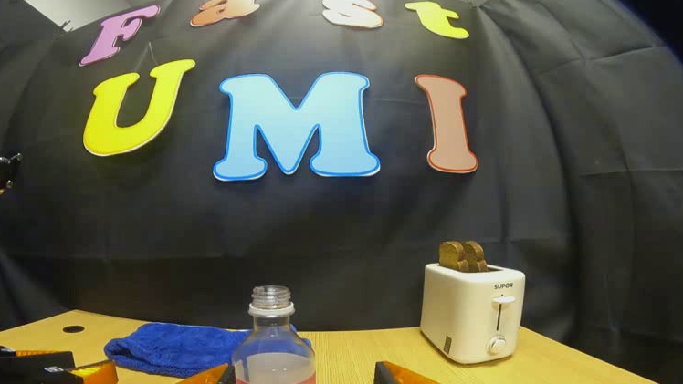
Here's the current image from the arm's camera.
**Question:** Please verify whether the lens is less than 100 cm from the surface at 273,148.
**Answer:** Yes.

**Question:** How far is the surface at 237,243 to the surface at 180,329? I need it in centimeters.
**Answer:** approx 23.4 cm

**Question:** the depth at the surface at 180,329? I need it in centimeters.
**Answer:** Somewhere near 39.1 cm.

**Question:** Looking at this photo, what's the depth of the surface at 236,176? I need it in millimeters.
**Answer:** About 587 mm from the camera.

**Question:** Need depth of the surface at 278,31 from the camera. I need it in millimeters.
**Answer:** That's 701 mm.

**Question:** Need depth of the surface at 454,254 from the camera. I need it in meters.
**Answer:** Depth: 0.435 m.

